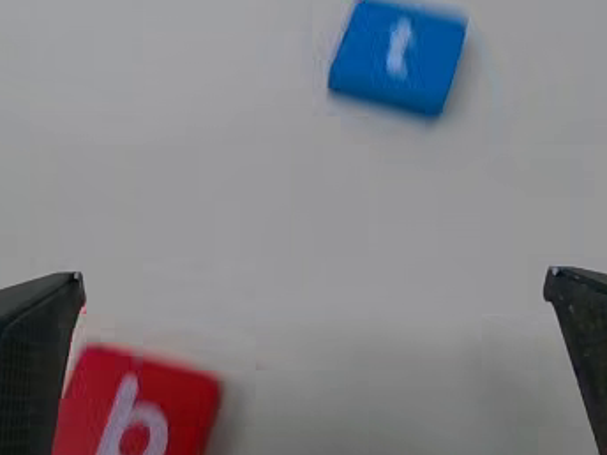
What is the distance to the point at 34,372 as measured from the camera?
80mm

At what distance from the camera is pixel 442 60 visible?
0.645 ft

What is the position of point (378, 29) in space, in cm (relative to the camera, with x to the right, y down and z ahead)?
(2.1, -5.6, 20.0)

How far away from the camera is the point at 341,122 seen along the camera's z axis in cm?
19.9

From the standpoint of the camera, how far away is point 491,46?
21.5 centimetres

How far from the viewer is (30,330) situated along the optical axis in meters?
0.079

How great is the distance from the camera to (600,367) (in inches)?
3.68

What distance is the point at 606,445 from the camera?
0.092 metres

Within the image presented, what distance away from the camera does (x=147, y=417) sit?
0.139 meters

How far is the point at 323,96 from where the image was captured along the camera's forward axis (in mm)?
202
